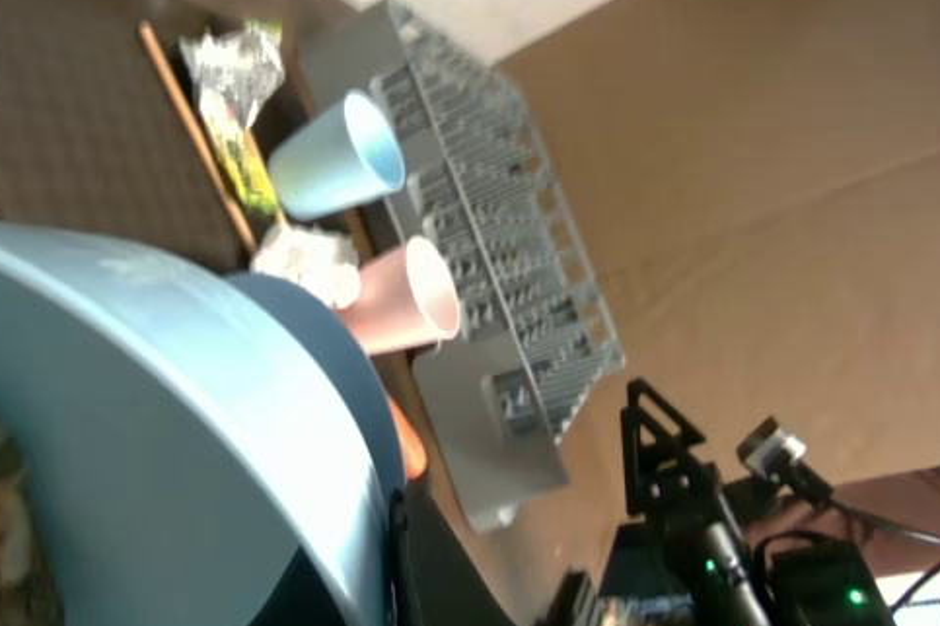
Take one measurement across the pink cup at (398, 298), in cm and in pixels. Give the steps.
Actual span ≈ 6.9 cm
Edges: (376, 261), (425, 344)
Span in pixels = sqrt((425 - 376)^2 + (344 - 261)^2) = 96 px
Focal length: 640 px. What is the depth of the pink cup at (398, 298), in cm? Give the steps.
Depth = focal length * actual span / span in pixels = 640 * 6.9 / 96 = 46.0 cm
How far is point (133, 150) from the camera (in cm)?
37.0
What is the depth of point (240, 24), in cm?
52.3
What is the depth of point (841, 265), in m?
0.90
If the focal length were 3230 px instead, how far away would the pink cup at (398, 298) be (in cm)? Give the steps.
Depth = focal length * actual span / span in pixels = 3230 * 6.9 / 96 = 232.2 cm
